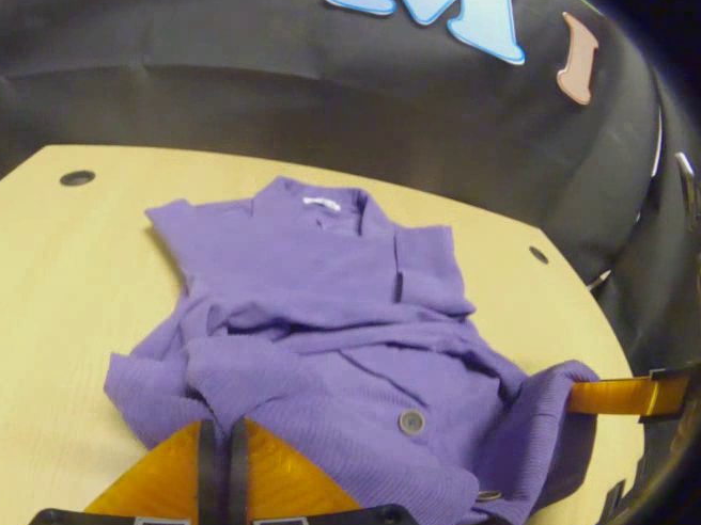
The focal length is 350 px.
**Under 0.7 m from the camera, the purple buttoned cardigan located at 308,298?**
Yes

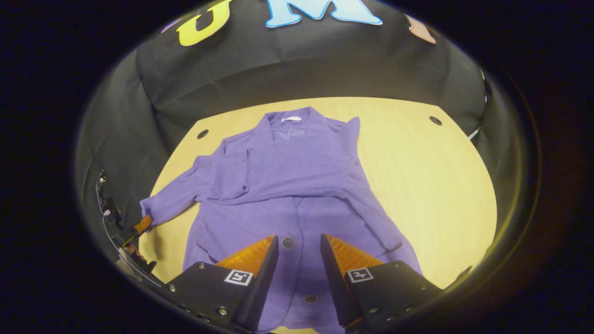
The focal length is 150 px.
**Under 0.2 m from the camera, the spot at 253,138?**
No

